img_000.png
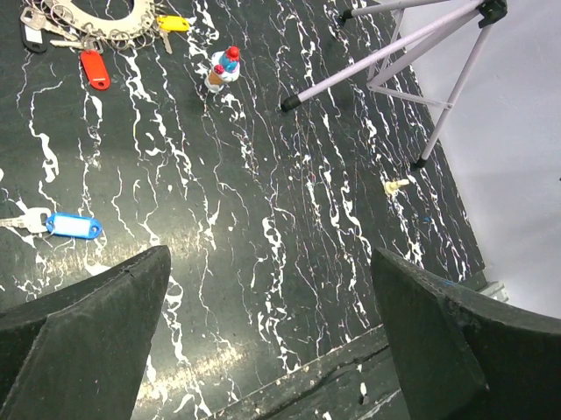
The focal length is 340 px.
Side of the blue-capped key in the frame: left.
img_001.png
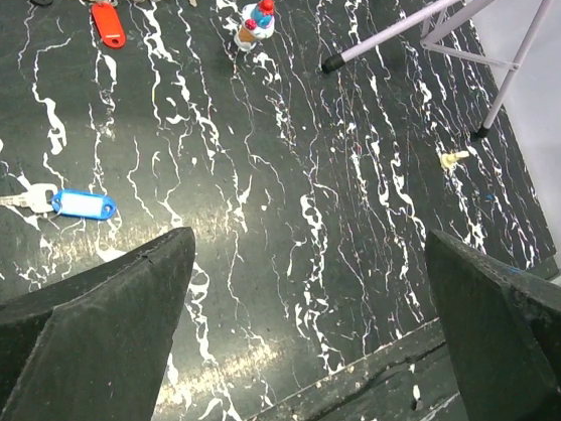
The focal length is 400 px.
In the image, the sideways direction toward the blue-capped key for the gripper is left.
